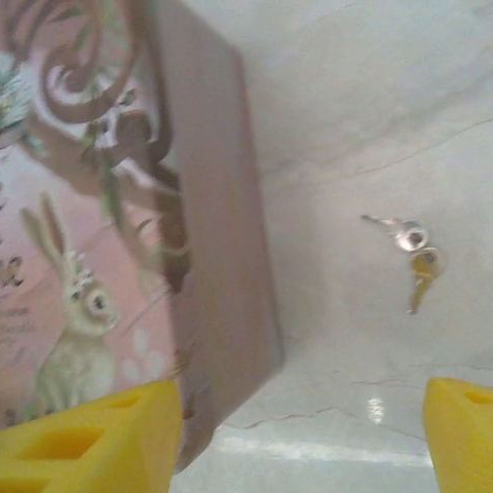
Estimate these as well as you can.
left/right shift for the key at pixel (422, 272) ... right: 5.5cm
the key at pixel (422, 272) distance to camera ... 17.8cm
